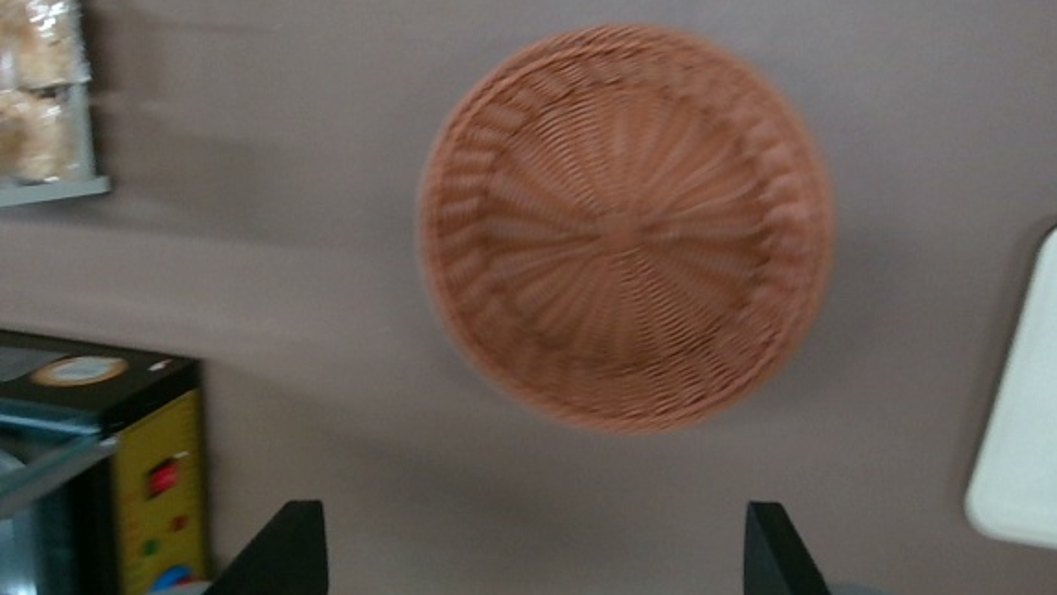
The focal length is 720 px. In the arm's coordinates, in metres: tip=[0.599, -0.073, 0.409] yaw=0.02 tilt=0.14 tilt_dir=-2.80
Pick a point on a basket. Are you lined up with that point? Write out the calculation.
Basket: pixel (627, 227)
Going straight down, the gripper lands at: (644, 242)
Offset right in the image ≈ -0.014 m
Offset up in the image ≈ 0.011 m
Image right, in the arm's axes = (cos(yaw), sin(yaw)) = (cos(0.02), sin(0.02)) = (1.000, 0.020)
Image up, in the arm's axes = (-sin(yaw), cos(yaw)) = (-0.020, 1.000)
Move = offset right * image right + offset up * image up = -0.014 * (1.000, 0.020) + 0.011 * (-0.020, 1.000) = (-0.014, 0.011) m
Target = tip + move = (0.599, -0.073) + (-0.014, 0.011) = (0.585, -0.062) m
Distance to move = sqrt((-0.014)^2 + 0.011^2) = 0.018 m
Lined up (within 0.02 m)? 0.018 < 0.02, so yes
